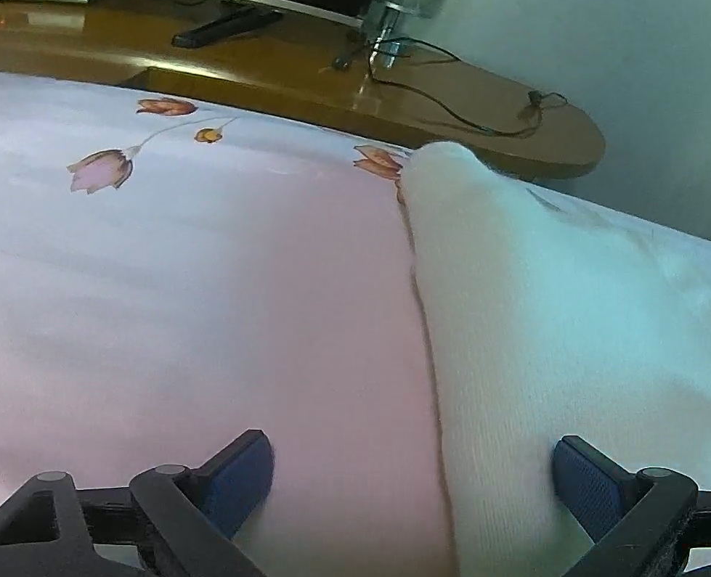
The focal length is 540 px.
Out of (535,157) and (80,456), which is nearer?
(80,456)

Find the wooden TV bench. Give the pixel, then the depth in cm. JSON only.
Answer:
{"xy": [285, 67], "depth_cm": 62.3}

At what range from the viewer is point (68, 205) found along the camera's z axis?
19.5cm

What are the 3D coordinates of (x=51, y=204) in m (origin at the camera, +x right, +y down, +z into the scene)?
(-0.122, -0.034, 0.192)

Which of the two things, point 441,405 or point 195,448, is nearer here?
point 195,448

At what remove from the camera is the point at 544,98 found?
35.63 inches

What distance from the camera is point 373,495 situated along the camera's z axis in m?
0.15

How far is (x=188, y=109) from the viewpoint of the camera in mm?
288

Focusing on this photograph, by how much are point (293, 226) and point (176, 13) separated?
599mm

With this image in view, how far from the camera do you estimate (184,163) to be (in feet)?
0.79

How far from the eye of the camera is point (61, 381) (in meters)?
0.14

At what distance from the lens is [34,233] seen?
17.7 cm

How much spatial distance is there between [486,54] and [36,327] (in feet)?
3.19

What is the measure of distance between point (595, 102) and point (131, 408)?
1107 millimetres

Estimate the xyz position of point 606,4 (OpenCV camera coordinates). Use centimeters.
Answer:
(46.7, -56.0, 86.9)

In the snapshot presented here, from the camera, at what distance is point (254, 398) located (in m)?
0.16

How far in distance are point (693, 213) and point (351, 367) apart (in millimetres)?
1333

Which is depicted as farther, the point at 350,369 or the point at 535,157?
the point at 535,157
